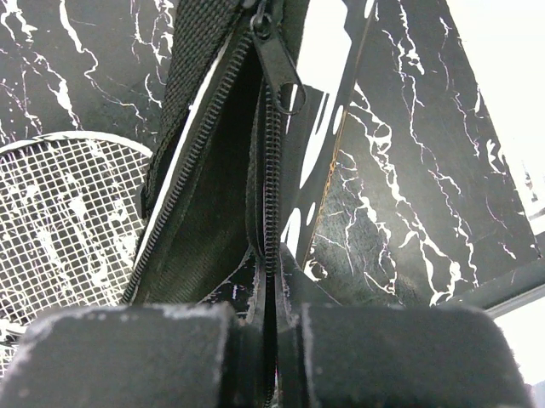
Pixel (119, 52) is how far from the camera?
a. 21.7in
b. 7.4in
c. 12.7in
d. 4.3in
c
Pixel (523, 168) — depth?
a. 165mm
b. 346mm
b
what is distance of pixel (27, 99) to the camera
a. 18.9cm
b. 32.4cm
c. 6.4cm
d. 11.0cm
b
